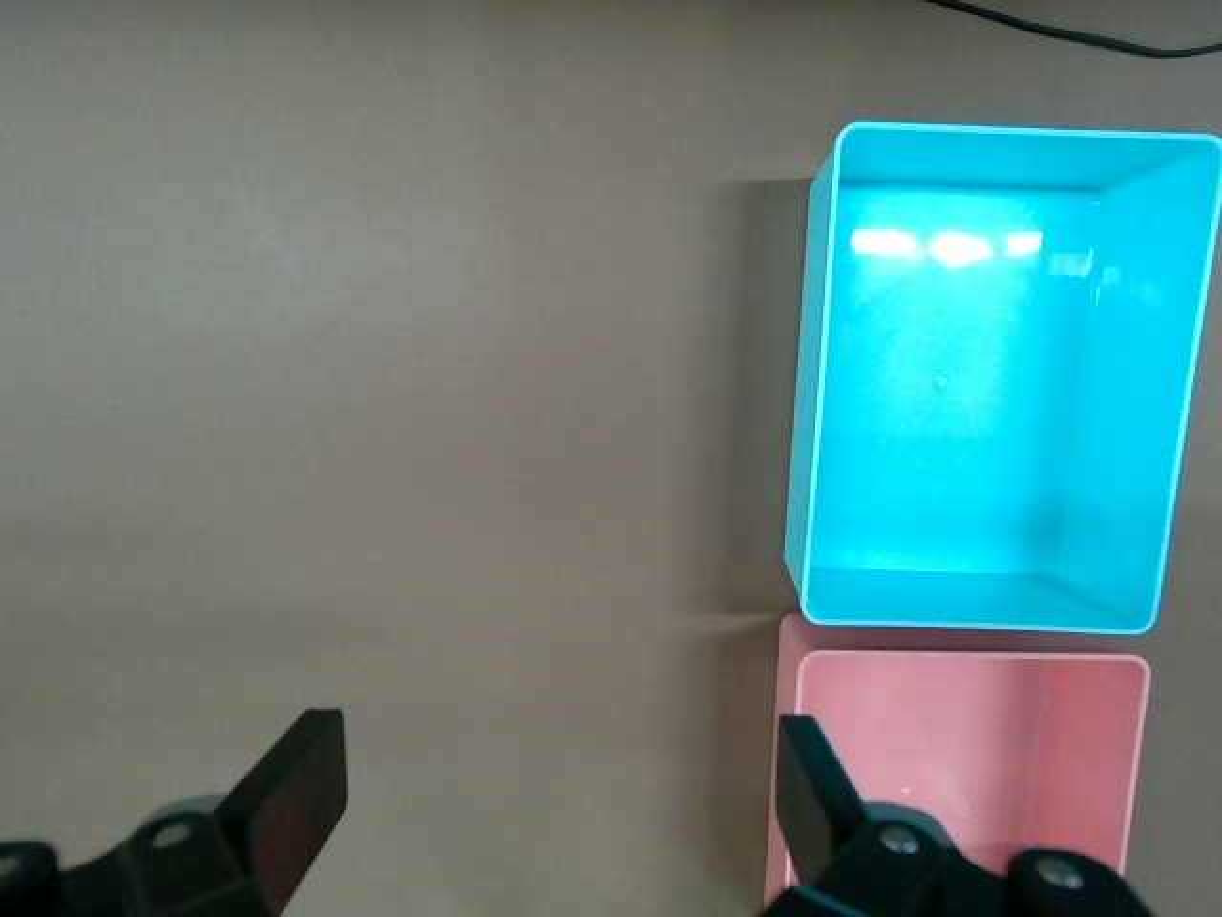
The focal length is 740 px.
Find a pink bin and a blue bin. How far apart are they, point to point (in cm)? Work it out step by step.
Pink bin: at (1016, 746), depth ~ 60.2 cm
Blue bin: at (1007, 277), depth ~ 55.8 cm
Difference in the image plane ~ 37.5 cm
Depth difference = 60.2 - 55.8 = 4.4 cm
Distance = sqrt(difference in the image plane**2 + depth difference**2) = sqrt(37.5**2 + 4.4**2) = 37.8 cm
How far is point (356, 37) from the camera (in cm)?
53.5
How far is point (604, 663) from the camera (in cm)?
59.9
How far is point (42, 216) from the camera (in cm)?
55.4
